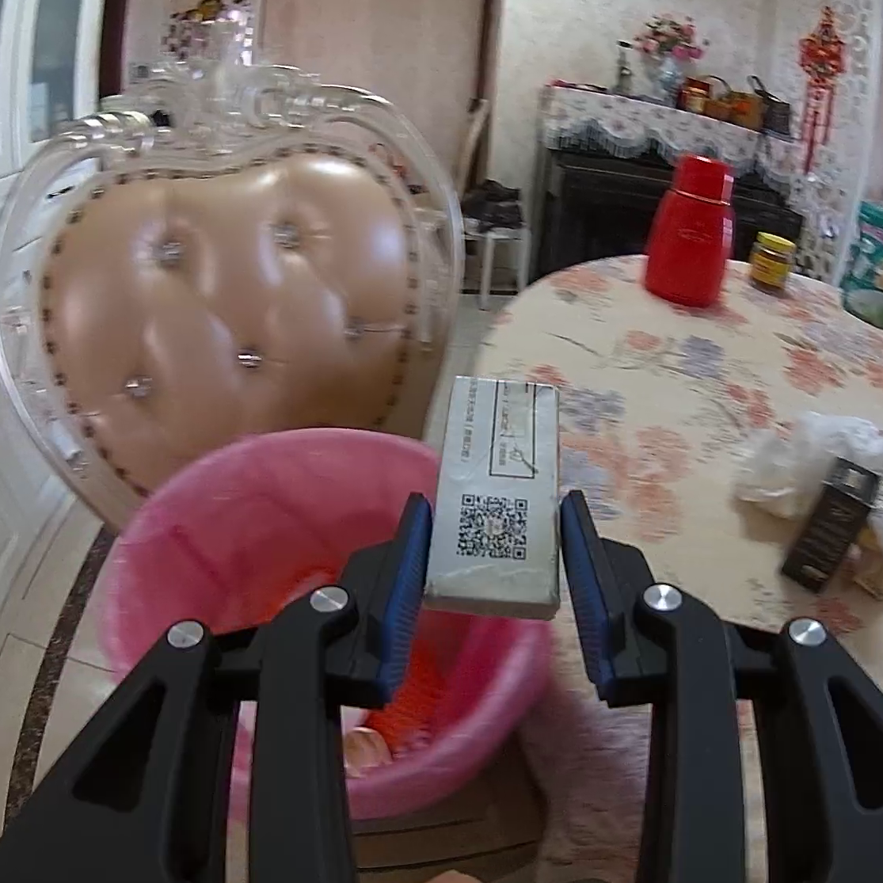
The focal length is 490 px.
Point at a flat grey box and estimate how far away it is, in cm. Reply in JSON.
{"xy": [499, 492], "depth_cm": 12.2}
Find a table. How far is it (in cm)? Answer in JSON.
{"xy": [697, 374], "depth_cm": 52.5}
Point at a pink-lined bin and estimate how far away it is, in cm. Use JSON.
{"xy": [245, 501], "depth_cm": 30.1}
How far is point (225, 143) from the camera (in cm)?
39.9
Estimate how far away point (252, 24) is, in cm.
215.5
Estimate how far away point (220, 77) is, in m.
0.366
